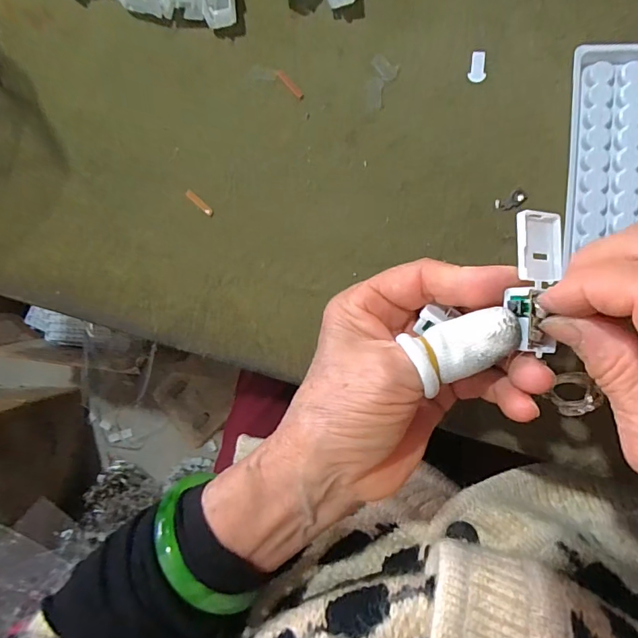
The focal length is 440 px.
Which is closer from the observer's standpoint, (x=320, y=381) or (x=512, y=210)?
(x=320, y=381)

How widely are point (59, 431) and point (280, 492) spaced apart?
0.959m

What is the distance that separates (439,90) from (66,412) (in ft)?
3.360

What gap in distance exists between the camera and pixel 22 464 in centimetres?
85.5

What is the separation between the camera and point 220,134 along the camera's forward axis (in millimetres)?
268

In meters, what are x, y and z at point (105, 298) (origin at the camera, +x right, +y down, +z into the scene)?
(-0.135, -0.013, 0.279)

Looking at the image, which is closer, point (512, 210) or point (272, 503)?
point (272, 503)

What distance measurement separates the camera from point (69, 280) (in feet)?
0.927

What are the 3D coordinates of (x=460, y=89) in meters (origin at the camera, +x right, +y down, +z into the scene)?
(0.081, -0.130, 0.251)

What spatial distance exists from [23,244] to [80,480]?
954 millimetres

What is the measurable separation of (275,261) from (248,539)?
0.490 ft

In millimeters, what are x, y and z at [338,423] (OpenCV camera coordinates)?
(8, 41, 173)

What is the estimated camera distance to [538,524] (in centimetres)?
25.5

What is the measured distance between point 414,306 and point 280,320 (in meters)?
0.092

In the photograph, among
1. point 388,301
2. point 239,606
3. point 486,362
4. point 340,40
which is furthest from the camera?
point 340,40

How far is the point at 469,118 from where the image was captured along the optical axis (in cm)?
25.0

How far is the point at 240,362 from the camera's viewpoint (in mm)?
265

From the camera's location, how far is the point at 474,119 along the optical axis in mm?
249

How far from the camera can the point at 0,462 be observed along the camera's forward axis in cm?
79.7

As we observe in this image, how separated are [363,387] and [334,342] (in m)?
0.029

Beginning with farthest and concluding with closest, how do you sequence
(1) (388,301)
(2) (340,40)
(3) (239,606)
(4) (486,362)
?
(2) (340,40) > (3) (239,606) > (1) (388,301) > (4) (486,362)

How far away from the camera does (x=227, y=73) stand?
0.271 meters
